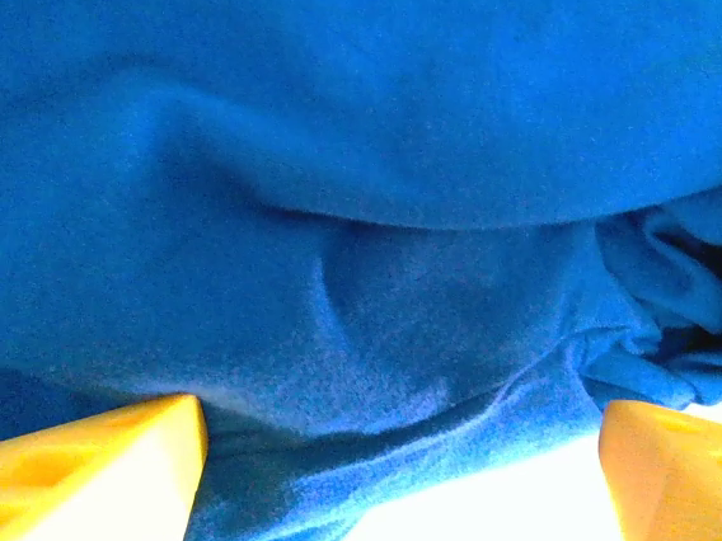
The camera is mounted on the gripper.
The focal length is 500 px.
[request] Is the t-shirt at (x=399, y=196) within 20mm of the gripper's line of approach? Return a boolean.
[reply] false
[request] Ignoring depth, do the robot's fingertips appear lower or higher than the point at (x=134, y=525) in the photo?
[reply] higher
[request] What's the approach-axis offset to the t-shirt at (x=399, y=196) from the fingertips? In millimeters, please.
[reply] 18
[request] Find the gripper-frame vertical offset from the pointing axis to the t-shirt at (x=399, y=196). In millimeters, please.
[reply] 39 up
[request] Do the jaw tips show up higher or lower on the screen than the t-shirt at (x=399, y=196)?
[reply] lower
